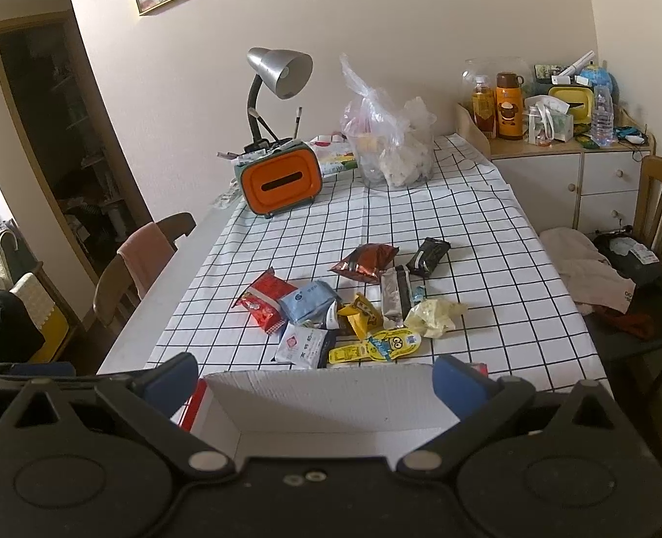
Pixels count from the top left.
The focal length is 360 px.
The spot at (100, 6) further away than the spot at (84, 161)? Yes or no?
No.
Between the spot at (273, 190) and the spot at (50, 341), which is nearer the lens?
The spot at (273, 190).
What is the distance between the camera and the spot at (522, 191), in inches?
~34.7 inches.
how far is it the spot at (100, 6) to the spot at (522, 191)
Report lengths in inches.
~62.0 inches.
